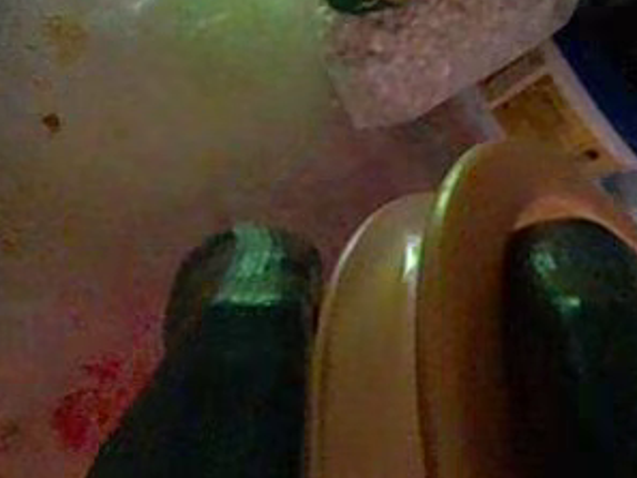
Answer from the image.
please estimate depth for pixel (427, 468)
No need to be exact. -> 3in.
Estimate the camera's range to pixel (500, 88). No need to be exact. -> 14in.
Could you work out the distance between pixel (500, 88) and pixel (344, 419)? No need to be exact. -> 11in.
In three-dimensional space, how far apart are pixel (400, 142) and pixel (558, 311)? No need to be exact. -> 8in.
I'm trying to tell which is farther from the camera, pixel (400, 142) or pixel (211, 198). -> Pixel (400, 142).
